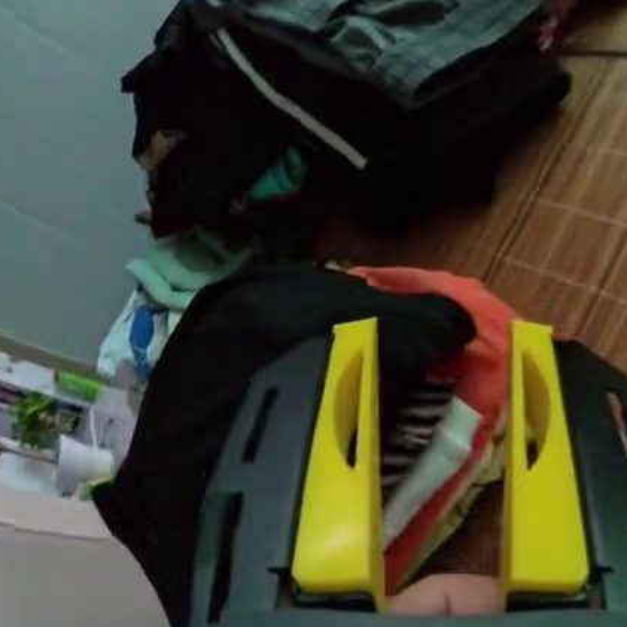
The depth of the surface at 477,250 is 36.1 centimeters.
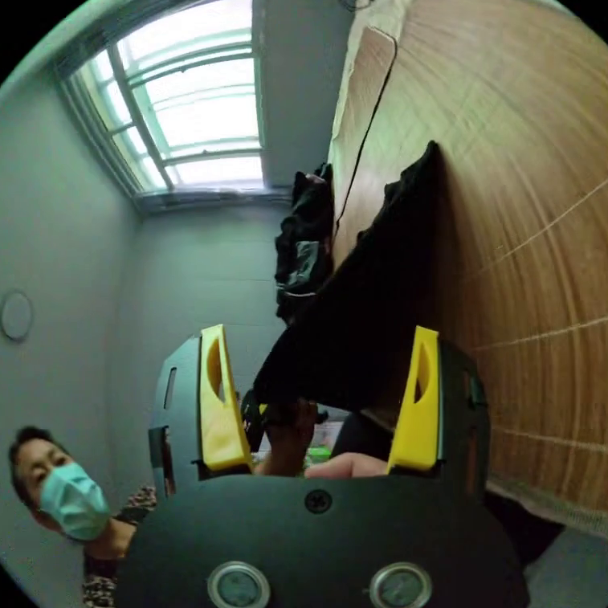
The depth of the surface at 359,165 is 65.8 centimeters.
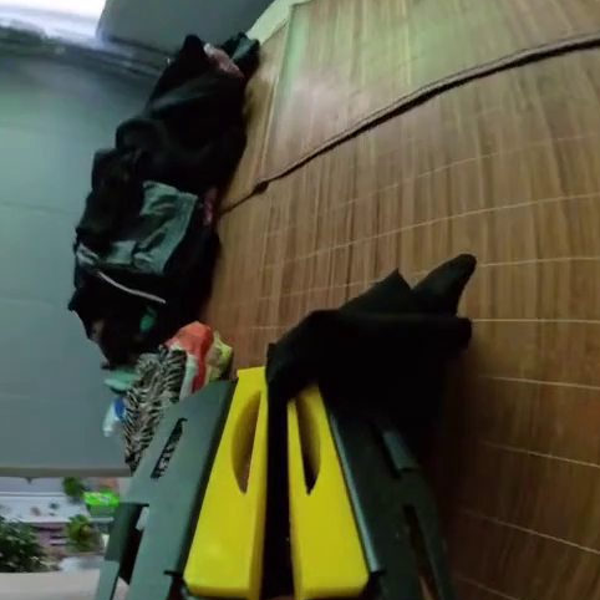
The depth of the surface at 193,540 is 5.6 centimeters.
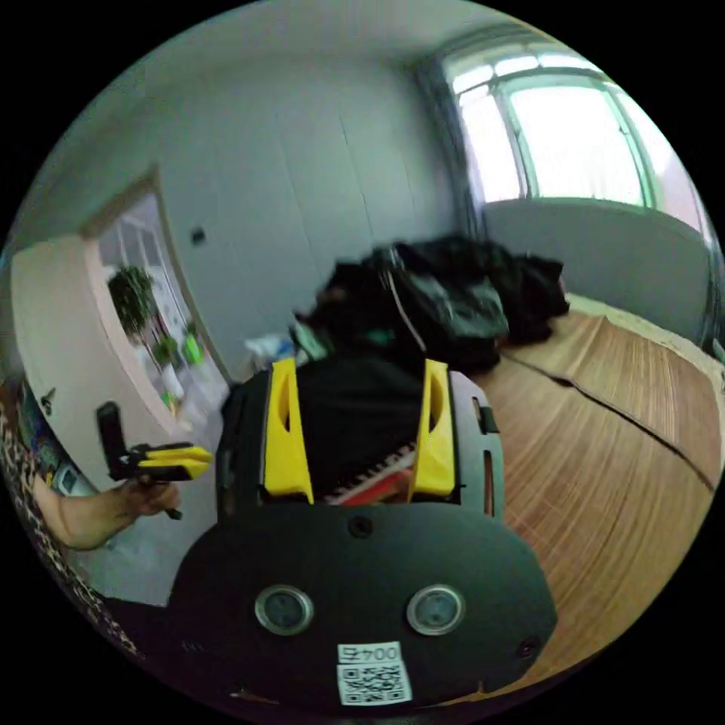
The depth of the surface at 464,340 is 48.7 centimeters.
